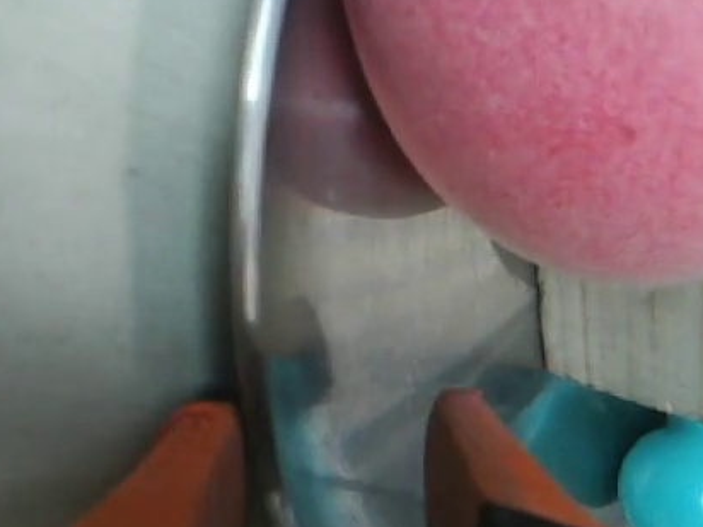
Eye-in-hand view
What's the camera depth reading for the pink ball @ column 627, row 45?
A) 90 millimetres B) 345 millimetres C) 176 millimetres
A)
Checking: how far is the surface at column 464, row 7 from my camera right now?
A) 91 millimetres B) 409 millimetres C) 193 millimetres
A)
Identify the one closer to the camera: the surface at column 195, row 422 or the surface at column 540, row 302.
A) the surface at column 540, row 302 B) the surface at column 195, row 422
B)
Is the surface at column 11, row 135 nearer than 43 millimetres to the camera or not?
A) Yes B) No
B)
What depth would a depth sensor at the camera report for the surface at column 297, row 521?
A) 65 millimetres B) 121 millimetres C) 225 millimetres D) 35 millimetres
B)
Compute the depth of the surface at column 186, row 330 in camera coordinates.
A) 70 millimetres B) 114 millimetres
B)
